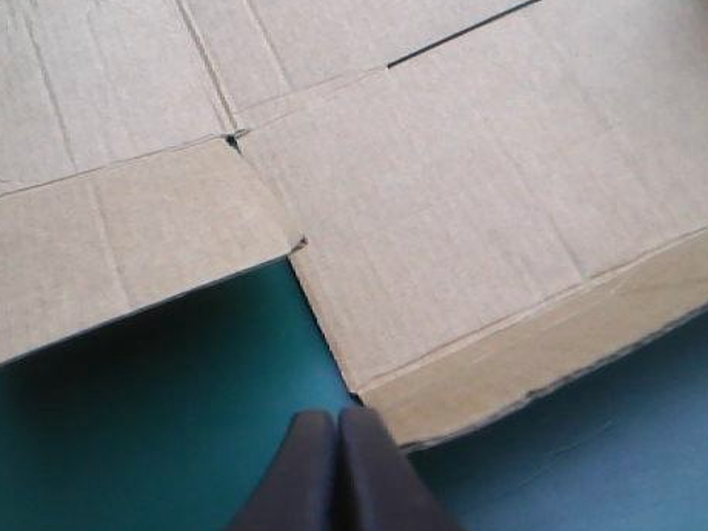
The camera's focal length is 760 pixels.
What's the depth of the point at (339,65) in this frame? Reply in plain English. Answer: The point at (339,65) appears at a camera distance of 272 millimeters.
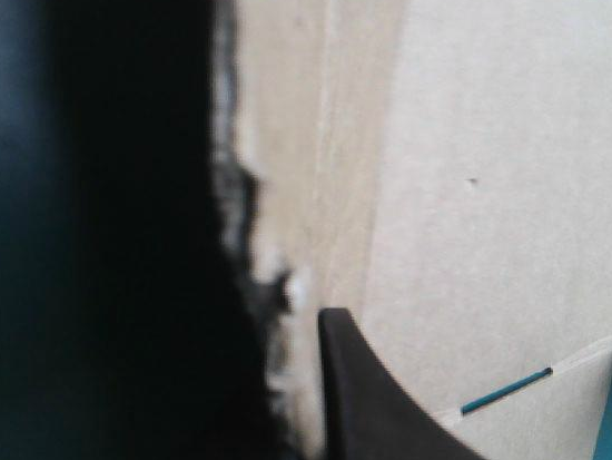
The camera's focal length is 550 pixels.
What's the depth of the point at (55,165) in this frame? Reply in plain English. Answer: The point at (55,165) appears at a camera distance of 110 millimeters.
